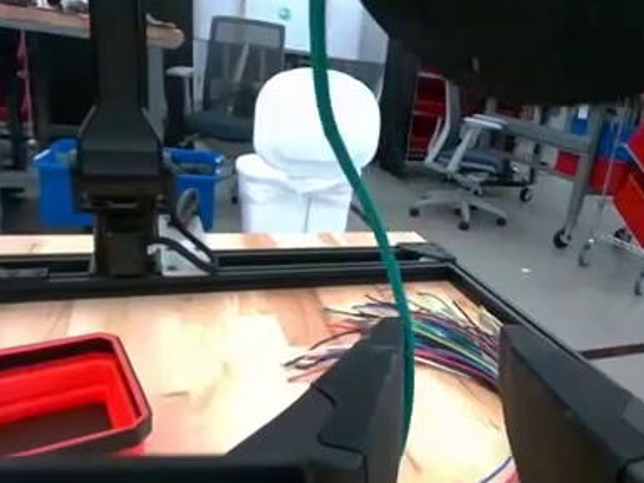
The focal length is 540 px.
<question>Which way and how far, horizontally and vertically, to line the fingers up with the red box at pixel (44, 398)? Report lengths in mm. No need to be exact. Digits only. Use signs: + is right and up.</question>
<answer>-245, -157</answer>
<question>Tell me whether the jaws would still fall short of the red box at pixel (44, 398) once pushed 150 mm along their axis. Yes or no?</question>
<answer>Yes.</answer>
